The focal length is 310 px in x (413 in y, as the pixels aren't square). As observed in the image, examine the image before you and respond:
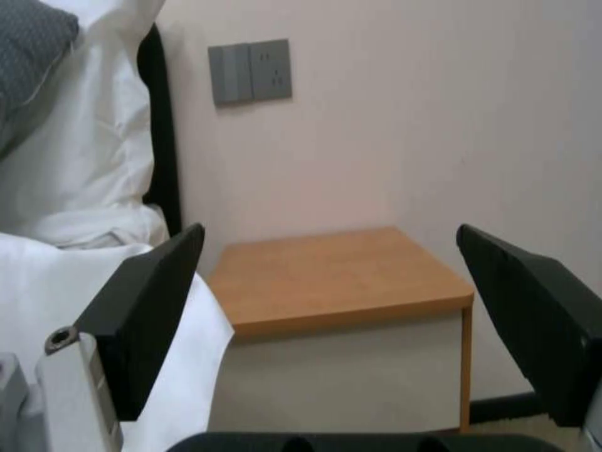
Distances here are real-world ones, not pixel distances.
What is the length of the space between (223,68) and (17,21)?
1.083 ft

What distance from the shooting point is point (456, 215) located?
2.389ft

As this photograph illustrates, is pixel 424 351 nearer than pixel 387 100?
Yes

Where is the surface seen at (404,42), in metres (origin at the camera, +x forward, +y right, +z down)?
(0.668, 0.227, -0.303)

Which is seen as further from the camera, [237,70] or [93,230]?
[237,70]

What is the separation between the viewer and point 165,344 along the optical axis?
9.2 cm

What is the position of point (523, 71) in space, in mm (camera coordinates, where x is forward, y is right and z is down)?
(688, 507, -264)

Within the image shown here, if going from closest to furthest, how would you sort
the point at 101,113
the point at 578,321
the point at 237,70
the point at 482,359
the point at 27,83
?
the point at 578,321, the point at 27,83, the point at 101,113, the point at 237,70, the point at 482,359

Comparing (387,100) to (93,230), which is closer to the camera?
(93,230)

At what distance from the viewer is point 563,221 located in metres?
0.742

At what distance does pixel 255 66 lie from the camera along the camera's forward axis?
653mm

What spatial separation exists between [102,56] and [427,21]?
635mm

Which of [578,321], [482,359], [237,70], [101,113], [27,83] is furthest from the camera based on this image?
[482,359]

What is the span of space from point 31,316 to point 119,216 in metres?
0.359

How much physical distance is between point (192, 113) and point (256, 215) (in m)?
0.215

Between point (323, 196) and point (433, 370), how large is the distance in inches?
14.70

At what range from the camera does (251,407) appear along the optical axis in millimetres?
408

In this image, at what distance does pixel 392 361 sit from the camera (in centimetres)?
40.9

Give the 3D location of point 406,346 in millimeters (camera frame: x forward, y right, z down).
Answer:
(407, 141, 119)

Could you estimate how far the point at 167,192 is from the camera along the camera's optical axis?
2.140ft

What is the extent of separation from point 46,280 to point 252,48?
0.598m

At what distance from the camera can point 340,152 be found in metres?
0.695

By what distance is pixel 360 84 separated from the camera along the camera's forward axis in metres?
0.676
